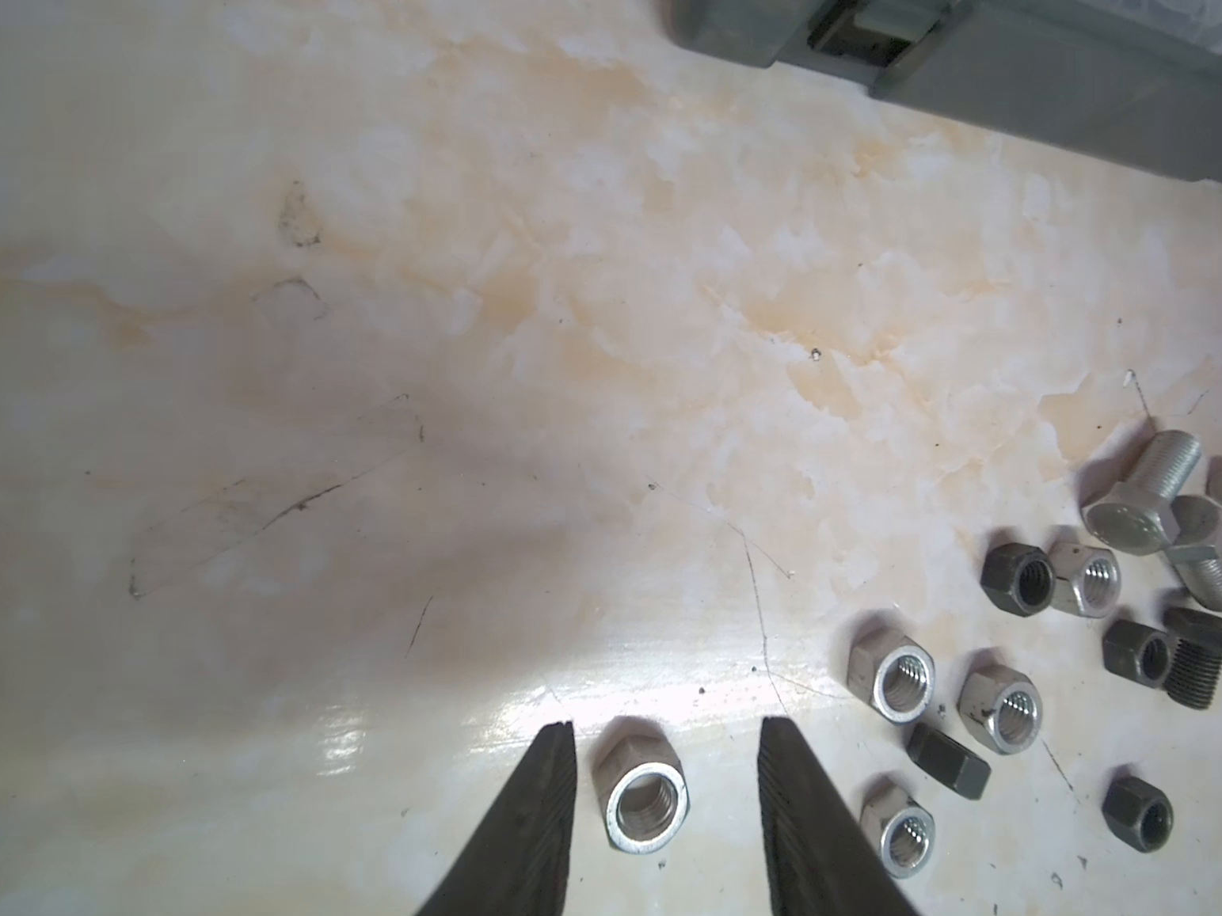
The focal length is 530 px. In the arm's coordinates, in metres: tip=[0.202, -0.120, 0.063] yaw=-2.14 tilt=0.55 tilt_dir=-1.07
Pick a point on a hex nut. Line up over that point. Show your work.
Hex nut: at (1015, 568)
Where the gripper would land: (597, 650)
Offset right in the picture ≈ 0.141 m
Offset up in the picture ≈ 0.015 m
Picture right, in the arm's axes = (cos(yaw), sin(yaw)) = (cos(-2.14), sin(-2.14)) = (-0.539, -0.842)
Picture up, in the arm's axes = (-sin(yaw), cos(yaw)) = (0.842, -0.539)
Move = offset right · picture right + offset up · picture up = 0.141 · (-0.539, -0.842) + 0.015 · (0.842, -0.539) = (-0.063, -0.127) m
Target = tip + move = (0.202, -0.120) + (-0.063, -0.127) = (0.139, -0.247) m
Distance to move = √((-0.063)² + (-0.127)²) = 0.142 m
Already lined up (within 0.02 m)? 0.142 ≥ 0.02, so no
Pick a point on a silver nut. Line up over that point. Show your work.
Silver nut: at (999, 710)
Where the gripper would land: (597, 650)
Offset right in the picture ≈ 0.145 m
Offset up in the picture ≈ -0.034 m
Picture right, in the arm's axes = (cos(yaw), sin(yaw)) = (cos(-2.14), sin(-2.14)) = (-0.539, -0.842)
Picture up, in the arm's axes = (-sin(yaw), cos(yaw)) = (0.842, -0.539)
Move = offset right · picture right + offset up · picture up = 0.145 · (-0.539, -0.842) + (-0.034) · (0.842, -0.539) = (-0.107, -0.104) m
Target = tip + move = (0.202, -0.120) + (-0.107, -0.104) = (0.095, -0.224) m
Distance to move = √((-0.107)² + (-0.104)²) = 0.149 m
Already lined up (within 0.02 m)? 0.149 ≥ 0.02, so no
